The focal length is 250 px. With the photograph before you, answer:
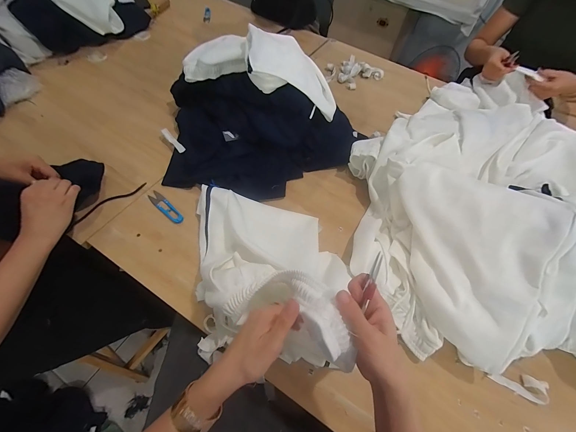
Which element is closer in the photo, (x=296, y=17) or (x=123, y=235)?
(x=123, y=235)

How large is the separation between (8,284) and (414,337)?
0.676m

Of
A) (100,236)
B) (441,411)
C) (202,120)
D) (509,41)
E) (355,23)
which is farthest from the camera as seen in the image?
(355,23)

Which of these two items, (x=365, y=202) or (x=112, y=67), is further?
(x=112, y=67)

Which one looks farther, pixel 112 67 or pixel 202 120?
pixel 112 67

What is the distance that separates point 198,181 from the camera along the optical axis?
61.9 centimetres

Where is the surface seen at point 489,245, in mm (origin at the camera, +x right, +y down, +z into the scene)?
(341, 50, 415)

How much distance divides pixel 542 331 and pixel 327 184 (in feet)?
1.612

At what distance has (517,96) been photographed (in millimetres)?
778

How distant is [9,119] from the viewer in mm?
680

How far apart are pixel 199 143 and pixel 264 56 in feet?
0.837

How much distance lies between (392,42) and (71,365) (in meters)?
2.512

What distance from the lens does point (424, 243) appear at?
478mm

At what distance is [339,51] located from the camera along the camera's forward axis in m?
1.023

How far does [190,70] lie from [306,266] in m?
0.557

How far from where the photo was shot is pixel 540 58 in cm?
85.9

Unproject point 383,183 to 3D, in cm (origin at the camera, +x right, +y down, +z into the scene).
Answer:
(23.1, -8.0, 59.6)

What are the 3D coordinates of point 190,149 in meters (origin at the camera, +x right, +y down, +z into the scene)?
(-0.255, -0.173, 0.639)

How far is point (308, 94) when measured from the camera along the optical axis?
584mm

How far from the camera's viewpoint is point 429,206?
479 mm

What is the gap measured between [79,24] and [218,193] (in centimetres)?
88.4

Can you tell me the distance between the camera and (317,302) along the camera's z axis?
29.0 centimetres

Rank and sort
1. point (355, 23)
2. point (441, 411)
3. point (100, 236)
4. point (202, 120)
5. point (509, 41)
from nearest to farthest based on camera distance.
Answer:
point (441, 411) < point (100, 236) < point (202, 120) < point (509, 41) < point (355, 23)
